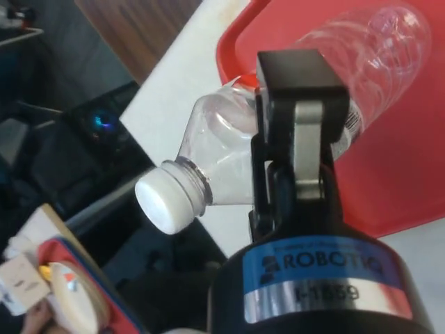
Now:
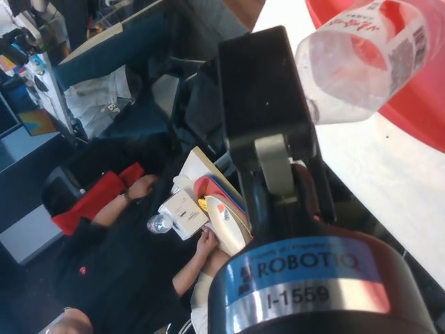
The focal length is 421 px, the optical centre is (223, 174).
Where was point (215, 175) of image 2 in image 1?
[66, 238]
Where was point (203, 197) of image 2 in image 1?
[47, 264]
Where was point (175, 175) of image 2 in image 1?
[11, 235]
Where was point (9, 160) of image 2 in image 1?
out of view
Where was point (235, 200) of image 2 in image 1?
[89, 268]
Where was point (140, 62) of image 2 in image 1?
out of view
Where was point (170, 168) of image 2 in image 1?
[4, 227]
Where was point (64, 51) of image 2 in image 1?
out of view
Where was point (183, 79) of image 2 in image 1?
[33, 126]
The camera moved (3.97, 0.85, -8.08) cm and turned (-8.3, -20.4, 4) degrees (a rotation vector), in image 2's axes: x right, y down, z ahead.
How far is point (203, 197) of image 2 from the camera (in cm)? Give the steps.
In image 1: (47, 264)
Lens distortion: small
Corrected for the turn = (47, 264) rotated by (8.3, 20.4, -4) degrees = (212, 203)
Shift in x = 212 - 203 = 9 px, too small to triangulate
Estimated depth ~ 144.0 cm
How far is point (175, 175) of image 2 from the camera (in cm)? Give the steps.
In image 1: (11, 235)
Lens distortion: small
Corrected for the turn = (11, 235) rotated by (8.3, 20.4, -4) degrees = (180, 178)
Shift in x = 180 - 175 = 5 px, too small to triangulate
Estimated depth ~ 177.1 cm
